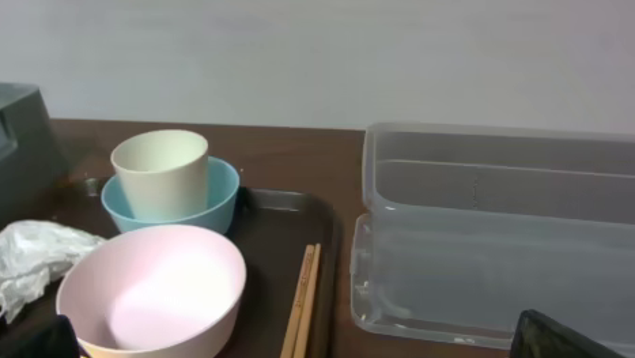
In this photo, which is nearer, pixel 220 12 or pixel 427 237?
pixel 427 237

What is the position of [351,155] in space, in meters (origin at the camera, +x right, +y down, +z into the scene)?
(0.041, -0.028, 0.548)

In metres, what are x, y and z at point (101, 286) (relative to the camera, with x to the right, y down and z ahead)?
(-0.152, 0.075, 0.297)

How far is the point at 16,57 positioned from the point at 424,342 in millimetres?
655

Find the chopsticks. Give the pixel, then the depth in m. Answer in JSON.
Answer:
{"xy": [297, 330], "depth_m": 0.297}

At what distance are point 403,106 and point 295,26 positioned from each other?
0.575 ft

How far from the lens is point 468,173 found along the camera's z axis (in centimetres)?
37.6

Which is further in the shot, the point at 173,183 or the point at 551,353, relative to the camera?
the point at 173,183

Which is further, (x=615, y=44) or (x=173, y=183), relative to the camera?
(x=615, y=44)

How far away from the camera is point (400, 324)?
1.017ft

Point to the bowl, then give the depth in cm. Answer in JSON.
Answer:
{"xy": [155, 304], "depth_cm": 31.5}

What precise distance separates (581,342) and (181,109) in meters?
0.613

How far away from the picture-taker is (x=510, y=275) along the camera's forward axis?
282 mm

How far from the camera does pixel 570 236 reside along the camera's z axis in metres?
0.261

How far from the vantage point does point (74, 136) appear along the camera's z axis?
1.916ft

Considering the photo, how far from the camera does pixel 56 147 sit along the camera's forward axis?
0.482m

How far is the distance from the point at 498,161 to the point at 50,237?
0.376 metres

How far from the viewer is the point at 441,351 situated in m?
0.292

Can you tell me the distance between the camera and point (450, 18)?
54.2 centimetres
